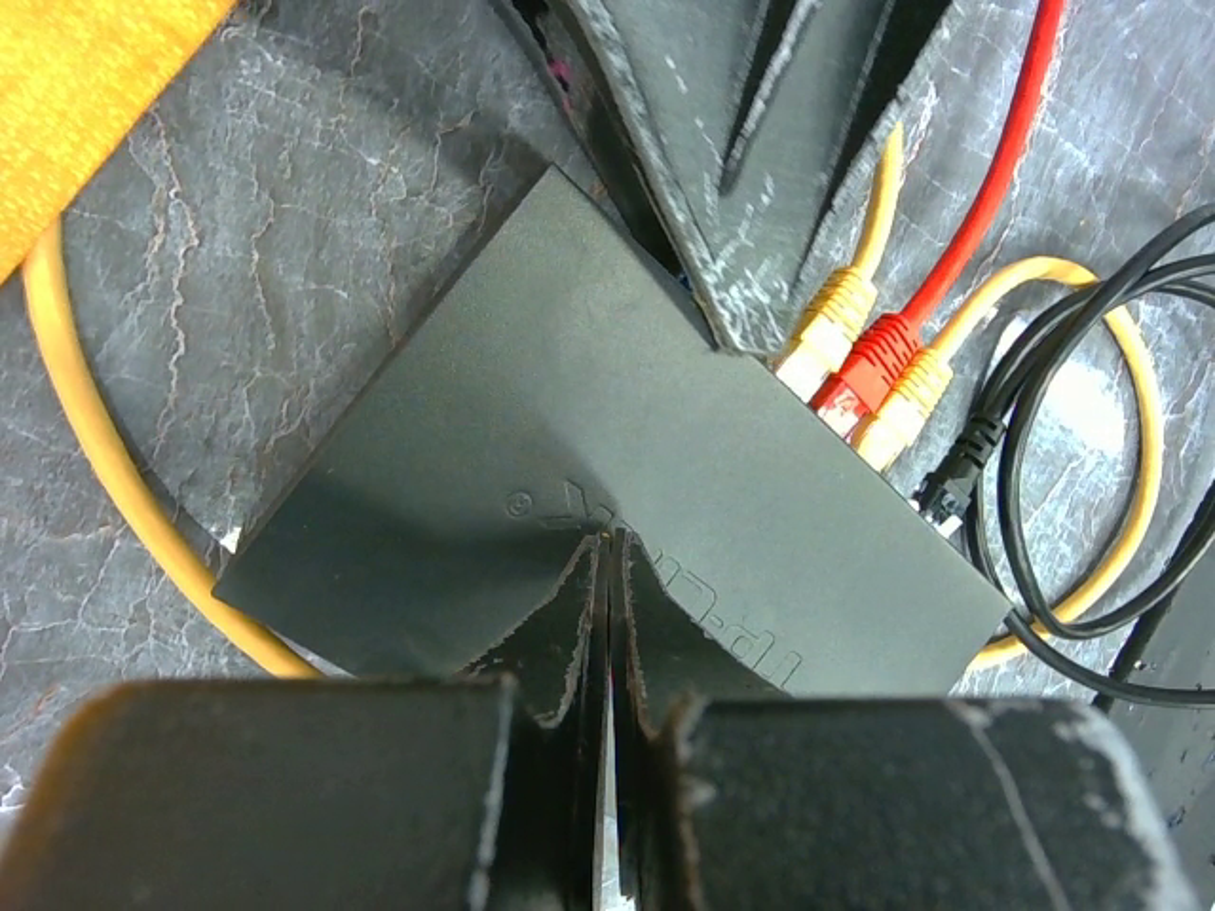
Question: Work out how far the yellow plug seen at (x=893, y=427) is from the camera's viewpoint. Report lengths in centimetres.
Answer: Looks like 17.7 cm.

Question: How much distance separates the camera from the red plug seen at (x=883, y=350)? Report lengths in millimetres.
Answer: Close to 174 mm.

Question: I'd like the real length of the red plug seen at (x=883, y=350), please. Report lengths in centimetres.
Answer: around 3.1 cm

